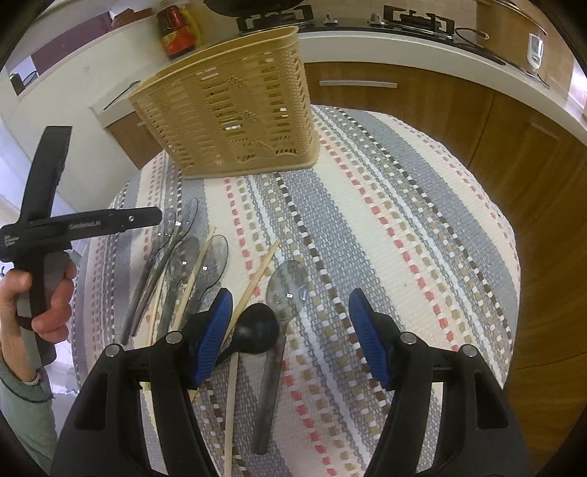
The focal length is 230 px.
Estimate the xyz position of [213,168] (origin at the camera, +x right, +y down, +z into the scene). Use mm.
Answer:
(-94, -85, 252)

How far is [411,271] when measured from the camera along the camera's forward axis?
164mm

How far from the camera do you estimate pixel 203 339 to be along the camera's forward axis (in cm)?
7.5

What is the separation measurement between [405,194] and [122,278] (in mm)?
338

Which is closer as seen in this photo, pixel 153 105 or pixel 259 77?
pixel 259 77

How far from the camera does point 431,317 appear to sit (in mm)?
143

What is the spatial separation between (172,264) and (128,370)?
6.89 inches

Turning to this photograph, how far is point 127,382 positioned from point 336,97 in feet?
1.538

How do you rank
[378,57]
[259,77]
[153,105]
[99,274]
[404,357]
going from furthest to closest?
[378,57] > [99,274] > [153,105] > [259,77] > [404,357]

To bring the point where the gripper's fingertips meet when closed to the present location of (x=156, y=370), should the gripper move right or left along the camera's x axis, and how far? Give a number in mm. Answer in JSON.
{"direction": "left", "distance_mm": 45}

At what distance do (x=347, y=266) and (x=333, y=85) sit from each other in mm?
344

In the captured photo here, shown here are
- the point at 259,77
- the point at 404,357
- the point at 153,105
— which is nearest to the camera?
the point at 404,357

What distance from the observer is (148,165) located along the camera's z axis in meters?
0.329

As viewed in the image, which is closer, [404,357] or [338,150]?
[404,357]

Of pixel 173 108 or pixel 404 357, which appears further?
pixel 173 108

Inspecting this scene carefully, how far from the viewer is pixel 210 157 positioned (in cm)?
23.7

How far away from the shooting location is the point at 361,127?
0.257 meters

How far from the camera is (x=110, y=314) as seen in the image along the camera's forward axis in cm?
20.1

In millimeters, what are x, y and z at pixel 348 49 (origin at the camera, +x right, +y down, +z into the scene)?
(92, -308, 262)

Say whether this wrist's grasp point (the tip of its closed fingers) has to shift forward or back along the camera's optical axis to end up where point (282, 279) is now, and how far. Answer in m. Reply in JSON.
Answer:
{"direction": "forward", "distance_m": 0.055}

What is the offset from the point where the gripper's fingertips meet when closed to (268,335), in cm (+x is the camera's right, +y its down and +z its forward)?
(-1.8, 3.1, 1.9)

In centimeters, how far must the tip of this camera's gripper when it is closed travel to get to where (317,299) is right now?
4.6

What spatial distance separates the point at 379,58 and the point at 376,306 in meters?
0.374

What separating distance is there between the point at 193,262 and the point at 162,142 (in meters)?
0.151

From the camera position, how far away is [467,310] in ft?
0.446

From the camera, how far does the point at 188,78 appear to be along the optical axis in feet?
0.468

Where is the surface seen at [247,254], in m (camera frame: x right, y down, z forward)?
(-0.040, 0.014, 0.202)
